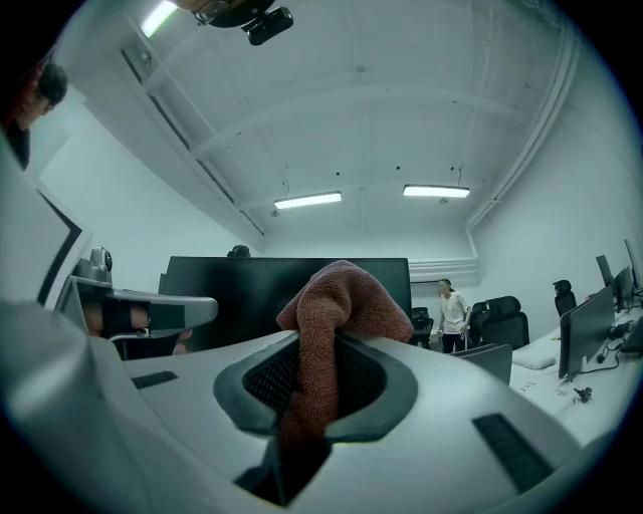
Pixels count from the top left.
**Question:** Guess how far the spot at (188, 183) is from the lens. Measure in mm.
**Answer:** 2070 millimeters

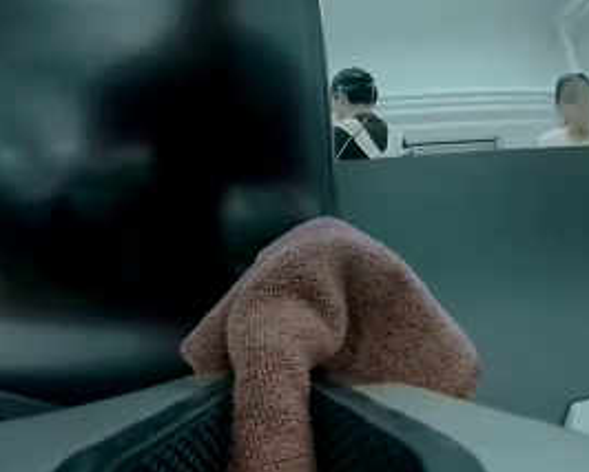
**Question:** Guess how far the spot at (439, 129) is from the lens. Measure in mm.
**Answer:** 3063 millimeters

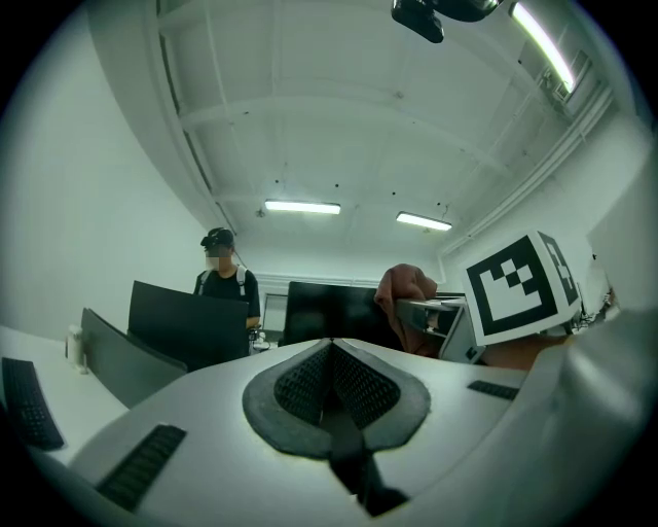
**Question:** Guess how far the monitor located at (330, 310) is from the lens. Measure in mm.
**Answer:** 210 millimeters

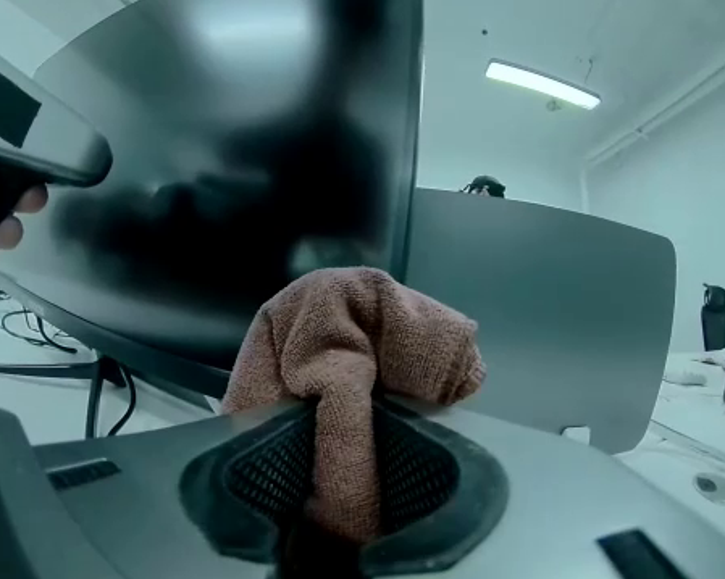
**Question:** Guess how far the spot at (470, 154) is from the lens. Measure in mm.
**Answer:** 2725 millimeters

